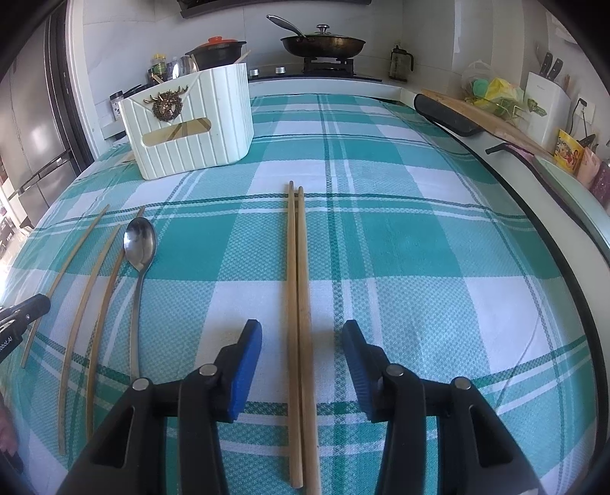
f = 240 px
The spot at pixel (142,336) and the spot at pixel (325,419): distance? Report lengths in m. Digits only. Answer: 0.122
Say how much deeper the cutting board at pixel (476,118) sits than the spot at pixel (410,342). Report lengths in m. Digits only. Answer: 0.145
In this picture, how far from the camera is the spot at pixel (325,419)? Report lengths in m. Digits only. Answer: 0.095
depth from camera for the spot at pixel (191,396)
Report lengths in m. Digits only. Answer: 0.060
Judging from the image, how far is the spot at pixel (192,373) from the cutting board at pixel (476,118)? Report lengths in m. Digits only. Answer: 0.495
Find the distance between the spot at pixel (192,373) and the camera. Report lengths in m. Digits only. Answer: 0.071
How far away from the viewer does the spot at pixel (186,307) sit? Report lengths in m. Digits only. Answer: 0.137
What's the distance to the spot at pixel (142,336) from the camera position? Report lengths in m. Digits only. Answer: 0.122
